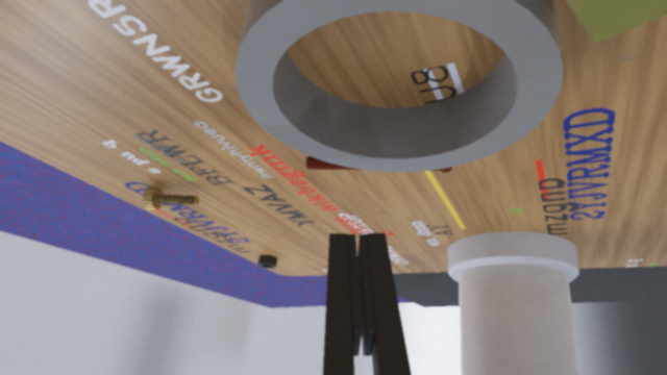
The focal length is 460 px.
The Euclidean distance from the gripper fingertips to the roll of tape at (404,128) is 7 centimetres.
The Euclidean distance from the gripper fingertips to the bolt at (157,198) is 20 centimetres.
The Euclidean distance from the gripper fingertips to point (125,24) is 11 centimetres.
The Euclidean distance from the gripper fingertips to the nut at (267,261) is 29 centimetres.
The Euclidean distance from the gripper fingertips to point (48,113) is 18 centimetres.
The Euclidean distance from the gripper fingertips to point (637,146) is 15 centimetres.
